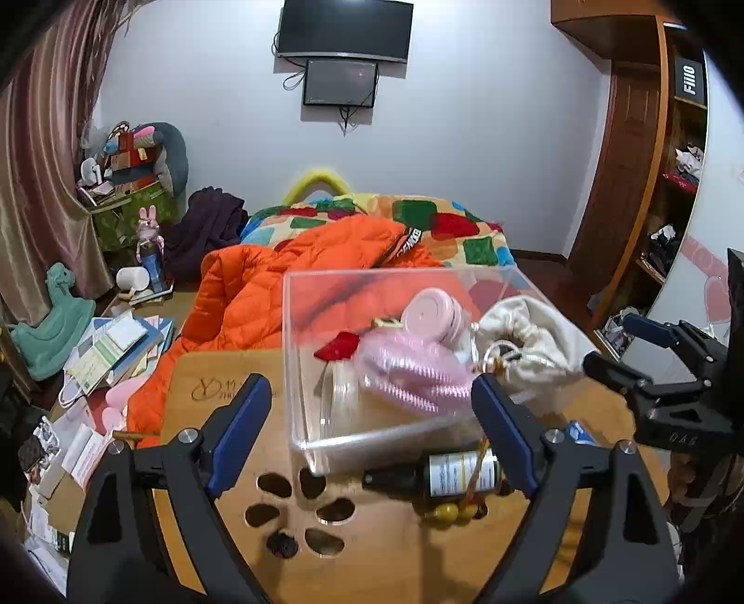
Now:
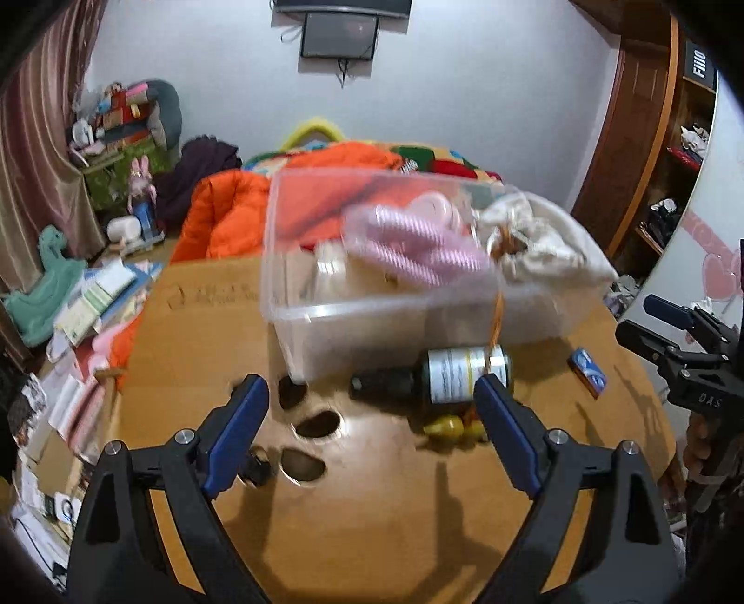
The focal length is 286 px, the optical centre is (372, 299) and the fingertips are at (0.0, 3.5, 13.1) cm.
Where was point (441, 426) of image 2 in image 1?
[439, 511]
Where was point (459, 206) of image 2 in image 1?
[460, 299]
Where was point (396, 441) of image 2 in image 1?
[401, 522]
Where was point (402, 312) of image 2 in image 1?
[406, 435]
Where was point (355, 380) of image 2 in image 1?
[367, 476]
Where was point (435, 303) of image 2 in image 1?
[434, 425]
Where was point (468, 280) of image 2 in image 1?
[462, 410]
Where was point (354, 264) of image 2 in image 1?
[364, 393]
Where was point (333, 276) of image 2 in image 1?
[346, 398]
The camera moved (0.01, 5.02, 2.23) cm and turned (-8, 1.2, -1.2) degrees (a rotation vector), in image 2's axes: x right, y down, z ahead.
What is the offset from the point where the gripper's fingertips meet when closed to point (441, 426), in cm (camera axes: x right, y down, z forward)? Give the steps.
In image 1: (439, 511)
Lens distortion: too large to triangulate
Estimated depth ≈ 14.6 cm
Right of the camera ≈ 3.9 cm
Down from the camera ≈ 7.1 cm
From the fingertips = (right, down, depth) - fingertips = (3.9, 7.1, 14.6) - (0.0, 3.5, 13.1) = (3.9, 3.6, 1.5) cm
Between the fingers? no
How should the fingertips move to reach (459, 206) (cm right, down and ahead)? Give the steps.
In image 1: (460, 299)
Lens distortion: too large to triangulate
Estimated depth ≈ 28.0 cm
Right of the camera ≈ 9.2 cm
Down from the camera ≈ -9.8 cm
From the fingertips = (right, down, depth) - fingertips = (9.2, -9.8, 28.0) - (0.0, 3.5, 13.1) = (9.2, -13.3, 14.9) cm
Between the fingers? no
